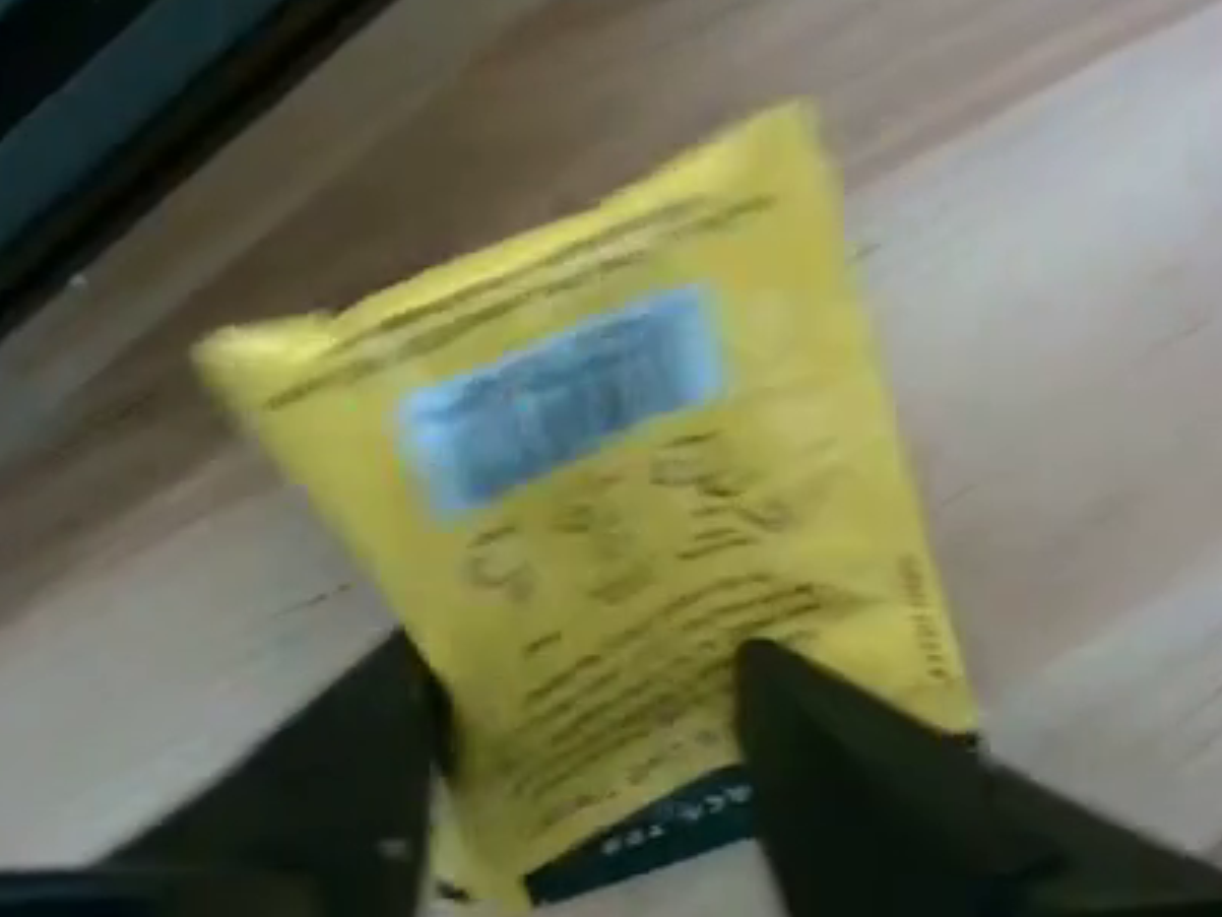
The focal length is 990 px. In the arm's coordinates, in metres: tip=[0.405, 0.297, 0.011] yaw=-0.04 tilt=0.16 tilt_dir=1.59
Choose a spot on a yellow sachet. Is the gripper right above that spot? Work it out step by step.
Yellow sachet: at (592, 482)
Spot straight below the gripper: (602, 678)
Error right in the image ≈ -0.003 m
Error up in the image ≈ 0.026 m
Image right, in the arm's axes = (cos(yaw), sin(yaw)) = (cos(-0.04), sin(-0.04)) = (0.999, -0.040)
Image up, in the arm's axes = (-sin(yaw), cos(yaw)) = (0.040, 0.999)
Move = error right × image right + error up × image up = -0.003 × (0.999, -0.040) + 0.026 × (0.040, 0.999) = (-0.002, 0.026) m
Target = tip + move = (0.405, 0.297) + (-0.002, 0.026) = (0.403, 0.323) m
Length of the move = √((-0.002)² + 0.026²) = 0.026 m
Lined up (within 0.02 m)? 0.026 ≥ 0.02, so no
